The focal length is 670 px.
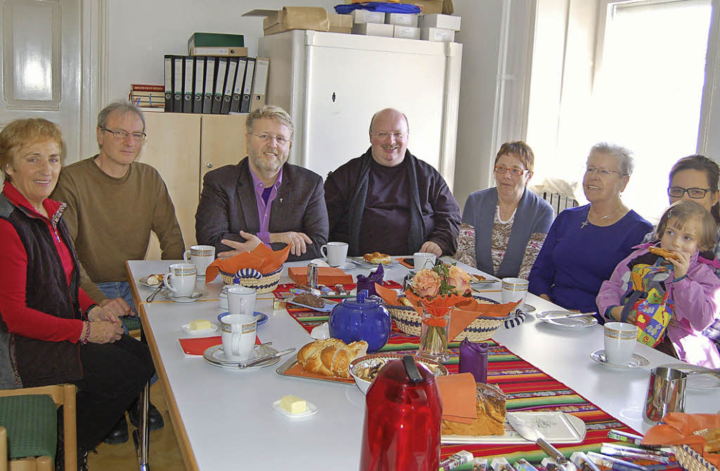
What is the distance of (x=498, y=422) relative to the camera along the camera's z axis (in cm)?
115

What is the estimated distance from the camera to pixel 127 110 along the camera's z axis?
2725mm

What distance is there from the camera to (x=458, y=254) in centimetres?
296

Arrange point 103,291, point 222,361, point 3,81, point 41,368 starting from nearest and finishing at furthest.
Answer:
1. point 222,361
2. point 41,368
3. point 103,291
4. point 3,81

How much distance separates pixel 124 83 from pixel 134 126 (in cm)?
150

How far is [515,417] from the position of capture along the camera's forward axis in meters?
1.18

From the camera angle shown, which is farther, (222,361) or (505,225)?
(505,225)

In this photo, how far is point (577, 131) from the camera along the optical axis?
12.3 ft

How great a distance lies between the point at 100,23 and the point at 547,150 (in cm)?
272

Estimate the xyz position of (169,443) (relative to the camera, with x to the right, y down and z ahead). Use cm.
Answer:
(-72, 78, 250)

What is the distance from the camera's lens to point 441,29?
13.1 feet

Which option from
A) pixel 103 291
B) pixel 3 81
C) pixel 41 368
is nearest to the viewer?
pixel 41 368

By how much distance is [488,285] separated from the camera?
2.26 meters

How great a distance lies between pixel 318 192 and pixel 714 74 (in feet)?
5.70

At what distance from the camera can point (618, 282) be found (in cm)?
220

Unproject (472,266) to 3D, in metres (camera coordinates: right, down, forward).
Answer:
(0.47, 0.13, 2.82)

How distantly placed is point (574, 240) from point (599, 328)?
29.9 inches

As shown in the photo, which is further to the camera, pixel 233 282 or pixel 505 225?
pixel 505 225

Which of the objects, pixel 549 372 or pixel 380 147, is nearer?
pixel 549 372

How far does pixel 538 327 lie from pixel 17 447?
1.33 m

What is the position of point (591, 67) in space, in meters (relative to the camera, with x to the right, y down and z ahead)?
(1.28, -0.93, 3.70)

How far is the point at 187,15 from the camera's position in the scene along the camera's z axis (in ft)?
13.5

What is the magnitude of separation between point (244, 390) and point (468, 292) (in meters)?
0.65
